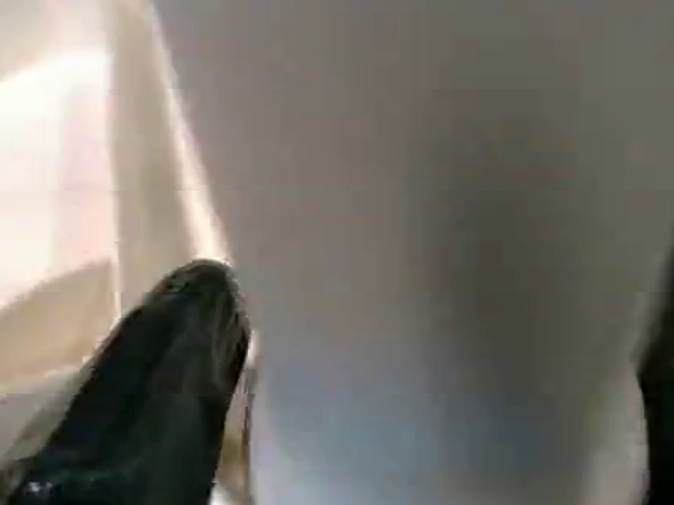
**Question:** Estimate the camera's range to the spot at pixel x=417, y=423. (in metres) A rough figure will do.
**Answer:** approximately 0.07 metres

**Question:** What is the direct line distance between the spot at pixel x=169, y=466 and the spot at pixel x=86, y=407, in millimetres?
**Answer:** approximately 10 millimetres

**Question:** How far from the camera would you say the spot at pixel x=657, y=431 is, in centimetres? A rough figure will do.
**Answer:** approximately 7 centimetres

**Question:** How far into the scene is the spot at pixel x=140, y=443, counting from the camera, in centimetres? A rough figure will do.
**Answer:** approximately 6 centimetres

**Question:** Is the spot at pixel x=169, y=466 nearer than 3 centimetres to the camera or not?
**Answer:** nope

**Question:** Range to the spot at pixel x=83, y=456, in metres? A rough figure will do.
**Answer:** approximately 0.06 metres

